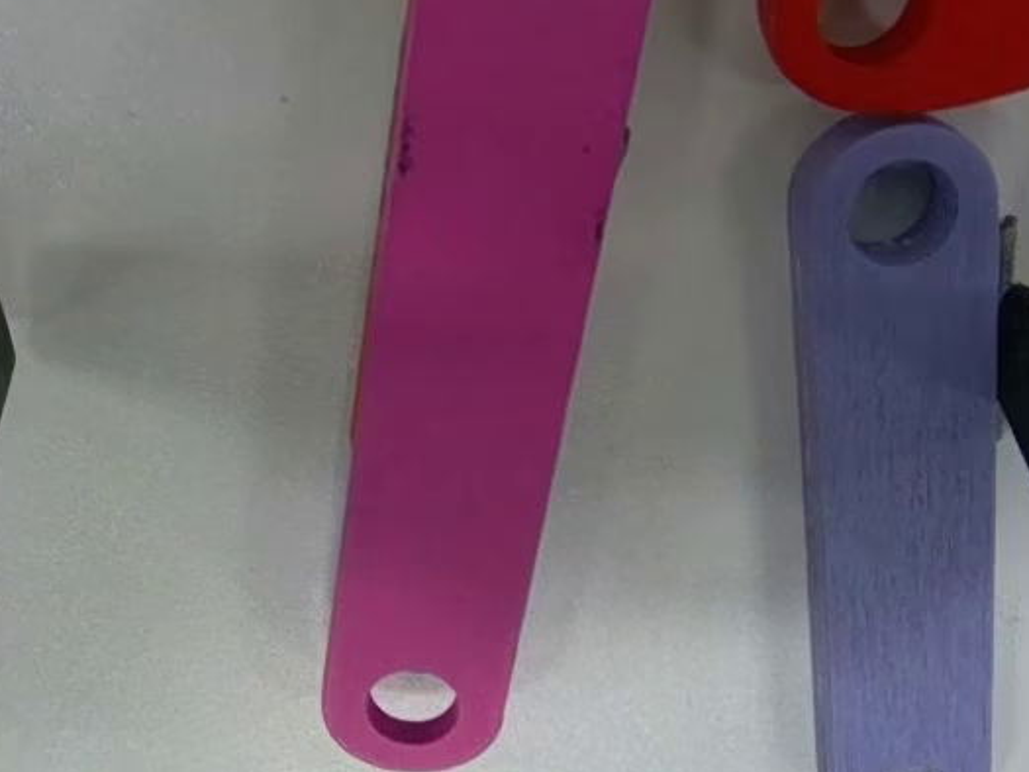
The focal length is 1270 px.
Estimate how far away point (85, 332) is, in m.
0.130
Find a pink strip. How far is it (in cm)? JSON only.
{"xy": [506, 179], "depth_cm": 11.3}
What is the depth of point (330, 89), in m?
0.119
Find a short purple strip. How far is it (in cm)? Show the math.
Position in the image: (894, 490)
Edges: (804, 489), (994, 483)
Span in pixels = √((994 − 804)² + (489 − 483)²) = 190 px
Physical span ≈ 1.9 cm
Depth = focal length × physical span ÷ span in pixels = 1270 × 1.9 ÷ 190 = 12.7 cm
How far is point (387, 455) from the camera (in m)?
0.125
